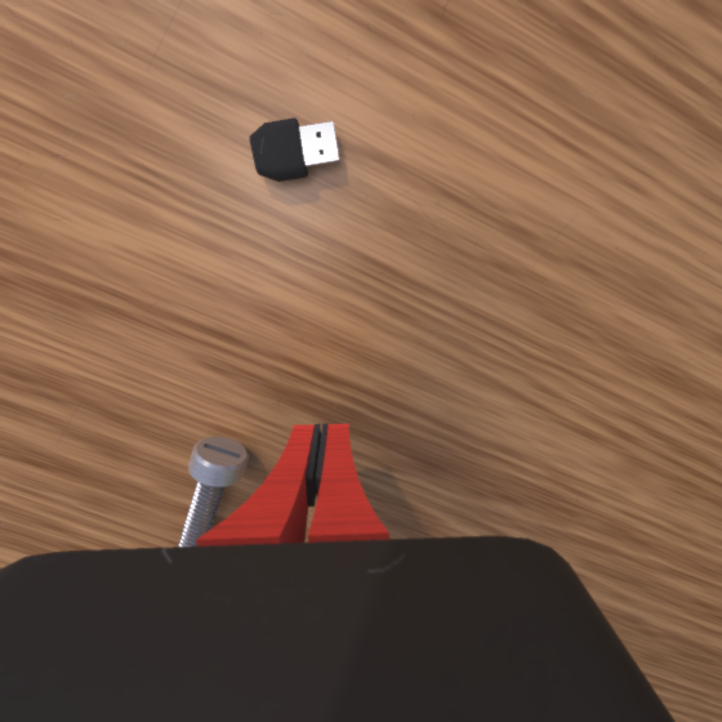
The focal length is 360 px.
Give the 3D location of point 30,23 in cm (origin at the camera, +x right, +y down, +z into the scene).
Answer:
(-10.8, -11.1, 11.7)

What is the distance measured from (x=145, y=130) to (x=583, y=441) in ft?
0.721

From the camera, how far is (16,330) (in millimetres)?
146

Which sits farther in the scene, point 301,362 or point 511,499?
point 511,499

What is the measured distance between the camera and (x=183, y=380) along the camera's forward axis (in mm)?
154

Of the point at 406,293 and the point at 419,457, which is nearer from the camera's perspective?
the point at 406,293

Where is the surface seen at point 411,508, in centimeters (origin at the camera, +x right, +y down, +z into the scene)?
(2.5, 7.3, 17.5)

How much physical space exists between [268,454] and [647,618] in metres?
0.229

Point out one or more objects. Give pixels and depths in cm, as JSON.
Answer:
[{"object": "bolt", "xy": [210, 469], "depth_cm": 14.1}, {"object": "USB stick", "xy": [293, 148], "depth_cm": 12.0}]

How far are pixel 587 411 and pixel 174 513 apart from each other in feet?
0.657

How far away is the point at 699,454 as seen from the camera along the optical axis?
169 mm

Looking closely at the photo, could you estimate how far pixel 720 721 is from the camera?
227 mm

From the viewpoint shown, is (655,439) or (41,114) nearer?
(41,114)

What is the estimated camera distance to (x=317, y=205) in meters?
0.135

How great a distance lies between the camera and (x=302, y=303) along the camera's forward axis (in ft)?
0.476

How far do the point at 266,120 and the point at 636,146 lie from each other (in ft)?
0.442

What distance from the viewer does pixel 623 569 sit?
0.189 meters

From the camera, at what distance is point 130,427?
160mm
